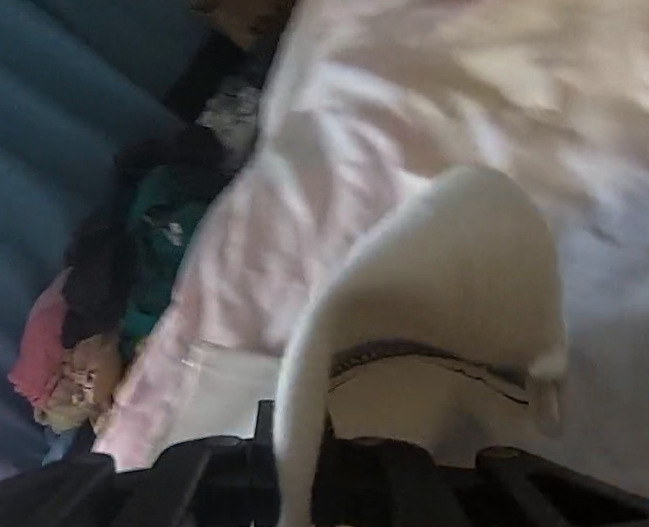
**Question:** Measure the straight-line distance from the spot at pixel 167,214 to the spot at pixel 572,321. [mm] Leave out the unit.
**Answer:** 1039

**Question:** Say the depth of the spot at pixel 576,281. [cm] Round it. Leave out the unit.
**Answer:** 31

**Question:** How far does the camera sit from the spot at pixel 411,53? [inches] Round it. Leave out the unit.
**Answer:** 21

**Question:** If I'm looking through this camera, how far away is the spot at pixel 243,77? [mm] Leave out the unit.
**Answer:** 1534

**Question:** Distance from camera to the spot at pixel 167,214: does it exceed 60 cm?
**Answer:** Yes.

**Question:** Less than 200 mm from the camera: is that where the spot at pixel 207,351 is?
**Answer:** No.

